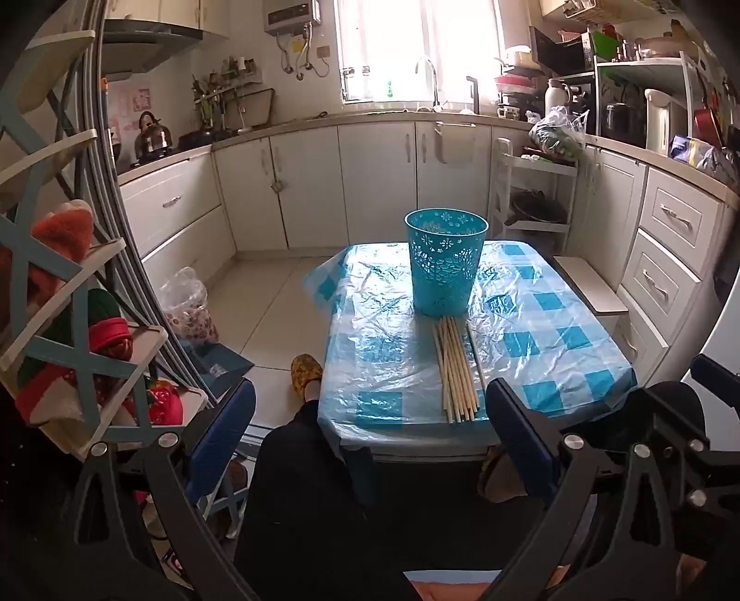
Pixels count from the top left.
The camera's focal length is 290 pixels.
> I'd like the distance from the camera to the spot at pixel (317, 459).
Approx. 1.0 ft.
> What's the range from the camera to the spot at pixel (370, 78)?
Approx. 4.8 ft.
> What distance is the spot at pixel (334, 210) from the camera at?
Approx. 4.8 ft.
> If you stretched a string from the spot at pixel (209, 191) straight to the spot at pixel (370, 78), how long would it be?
Approx. 4.1 ft.
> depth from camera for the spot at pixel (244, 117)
Approx. 5.0 ft.
